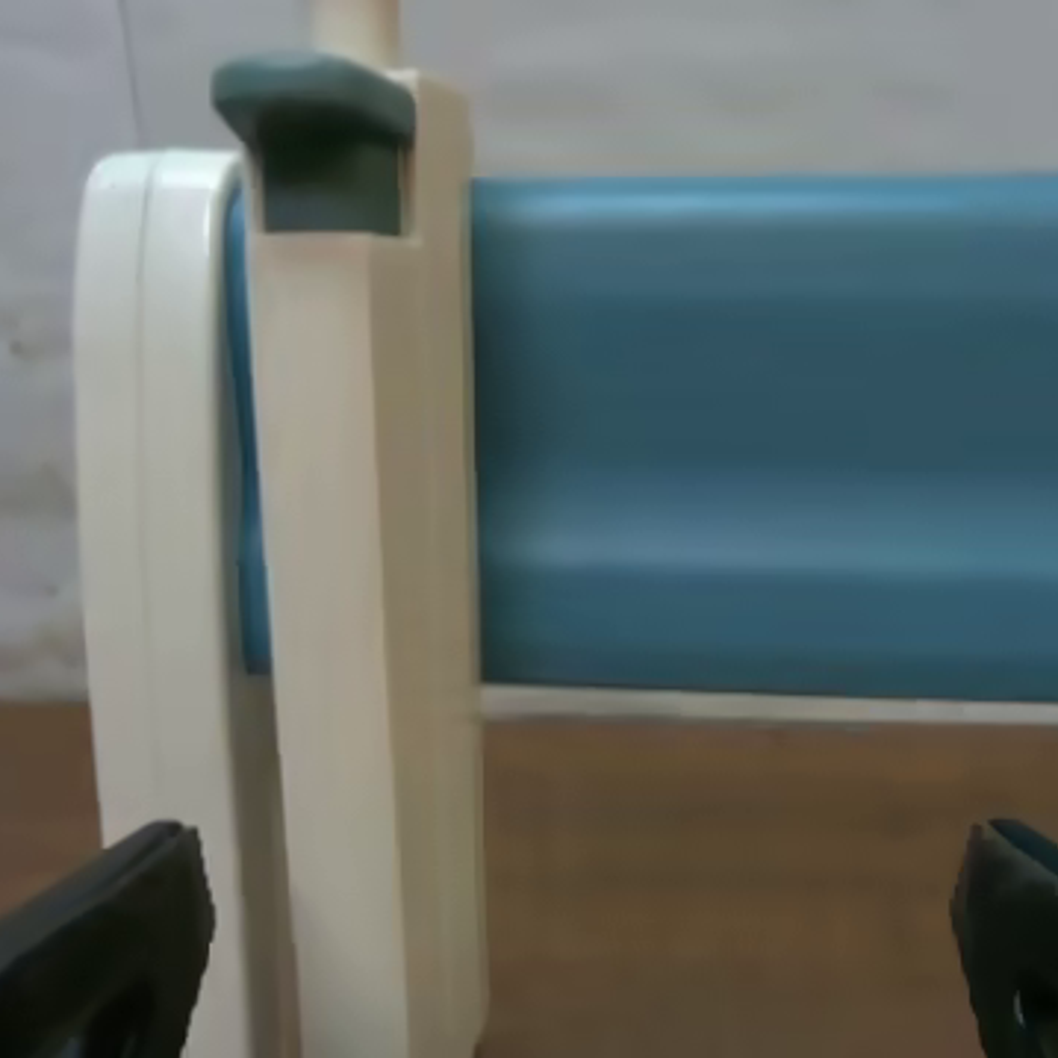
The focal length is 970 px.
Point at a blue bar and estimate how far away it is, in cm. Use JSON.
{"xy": [971, 443], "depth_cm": 13.1}
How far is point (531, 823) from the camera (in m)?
0.42
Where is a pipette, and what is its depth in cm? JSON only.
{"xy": [355, 593], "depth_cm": 12.3}
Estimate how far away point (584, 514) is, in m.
0.14
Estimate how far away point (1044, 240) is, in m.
0.12
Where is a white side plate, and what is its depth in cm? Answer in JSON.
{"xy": [148, 593], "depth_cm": 14.1}
